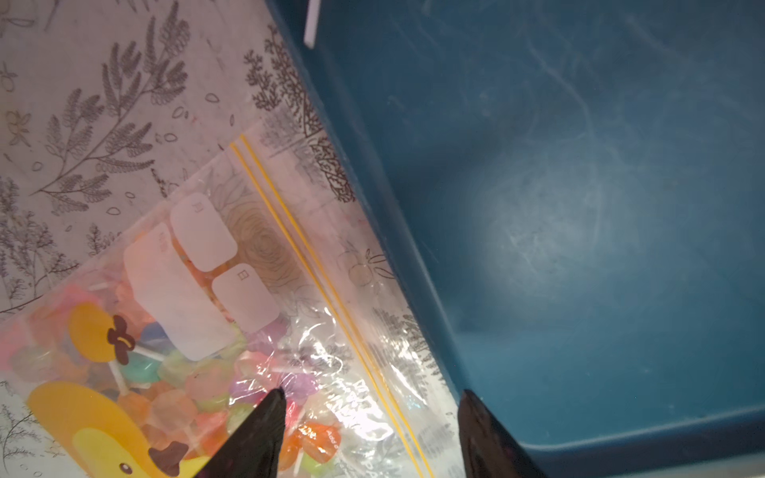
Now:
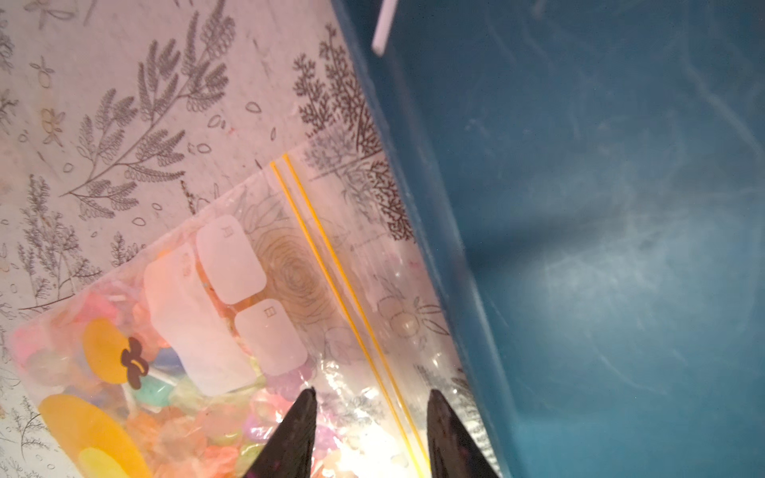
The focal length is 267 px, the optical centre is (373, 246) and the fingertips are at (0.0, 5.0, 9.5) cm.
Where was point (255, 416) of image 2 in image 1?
[240, 374]
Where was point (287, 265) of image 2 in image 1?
[255, 235]
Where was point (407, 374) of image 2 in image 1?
[367, 319]
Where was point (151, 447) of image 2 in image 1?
[145, 420]
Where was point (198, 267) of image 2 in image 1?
[174, 243]
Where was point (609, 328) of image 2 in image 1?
[511, 252]
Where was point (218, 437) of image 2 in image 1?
[207, 403]
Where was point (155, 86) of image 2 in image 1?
[120, 84]
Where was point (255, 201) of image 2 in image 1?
[221, 181]
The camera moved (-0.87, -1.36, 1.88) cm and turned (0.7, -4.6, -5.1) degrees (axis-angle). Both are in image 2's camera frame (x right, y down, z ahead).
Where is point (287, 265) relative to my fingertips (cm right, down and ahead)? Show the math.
Same point in image 1: (255, 235)
Lens distortion: small, but non-square pixels can throw off triangulation
Estimated depth ≈ 9.7 cm
Right of the camera = (x - centre x) · depth / focal length = (287 - 373) · 9.7 / 267 = -3.1 cm
Down from the camera = (y - centre y) · depth / focal length = (265 - 246) · 9.7 / 267 = 0.7 cm
Offset = (right, down, depth) - fingertips = (-3.1, 0.7, 9.7) - (0.0, 5.0, 9.5) = (-3.1, -4.3, 0.2) cm
Is that point where the fingertips would close? no
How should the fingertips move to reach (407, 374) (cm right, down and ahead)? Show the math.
Same point in image 1: (367, 319)
Lens distortion: small
Corrected for the turn = (367, 319) rotated by (-0.7, 4.6, 5.1) degrees = (382, 323)
Parallax in y = 323 - 374 = -51 px
Pixels from centre = 323 - 246 = 77 px
Depth = (focal length · move down - pixels from centre · move ahead) / parallax = (267 · (-1.36) - 77 · 1.88) / (-51) = (-363.12 - 144.76) / (-51) = -507.88 / (-51) = 10.0 cm
Right of the camera ≈ 1.3 cm
Down from the camera ≈ 4.5 cm
Offset = (right, down, depth) - fingertips = (1.3, 4.5, 10.0) - (0.0, 5.0, 9.5) = (1.3, -0.5, 0.5) cm
Is that point where the fingertips would close? maybe
